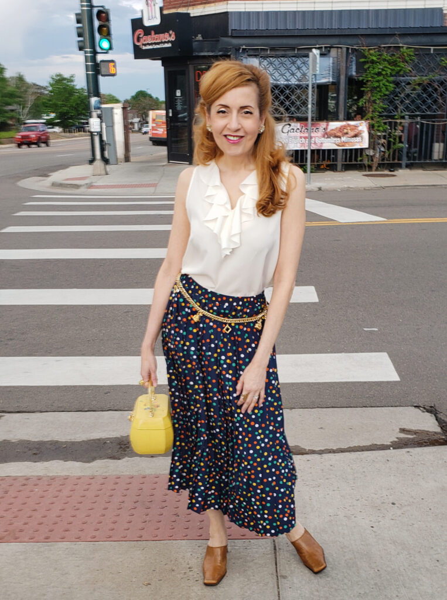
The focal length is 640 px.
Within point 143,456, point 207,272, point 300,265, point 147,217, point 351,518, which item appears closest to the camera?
point 207,272

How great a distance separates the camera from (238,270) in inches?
90.4

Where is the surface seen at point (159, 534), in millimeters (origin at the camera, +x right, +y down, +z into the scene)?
(-285, 1034, 2820)

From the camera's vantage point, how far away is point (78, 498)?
10.2 ft

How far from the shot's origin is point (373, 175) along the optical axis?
1550cm

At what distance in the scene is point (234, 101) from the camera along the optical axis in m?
2.21

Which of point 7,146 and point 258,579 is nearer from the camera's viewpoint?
point 258,579

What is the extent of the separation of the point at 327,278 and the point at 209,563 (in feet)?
14.9

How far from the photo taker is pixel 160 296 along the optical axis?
246 centimetres

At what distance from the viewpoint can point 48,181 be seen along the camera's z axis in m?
16.8

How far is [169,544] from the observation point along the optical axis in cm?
275

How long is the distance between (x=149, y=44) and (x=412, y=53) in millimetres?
7114

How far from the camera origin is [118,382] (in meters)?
4.47

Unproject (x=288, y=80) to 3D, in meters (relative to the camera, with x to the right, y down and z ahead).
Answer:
(1.58, -5.32, 15.48)

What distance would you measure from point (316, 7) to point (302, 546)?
1675 centimetres

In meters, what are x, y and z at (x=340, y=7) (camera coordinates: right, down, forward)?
(3.06, -7.63, 16.67)

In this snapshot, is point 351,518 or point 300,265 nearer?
point 351,518

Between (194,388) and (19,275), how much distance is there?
5.22m

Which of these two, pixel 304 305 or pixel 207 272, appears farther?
pixel 304 305

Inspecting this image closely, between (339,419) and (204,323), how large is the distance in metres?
1.82

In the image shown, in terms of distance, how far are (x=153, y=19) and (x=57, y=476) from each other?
16578 mm

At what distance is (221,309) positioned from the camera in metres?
2.36

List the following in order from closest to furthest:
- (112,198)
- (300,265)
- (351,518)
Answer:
(351,518) < (300,265) < (112,198)
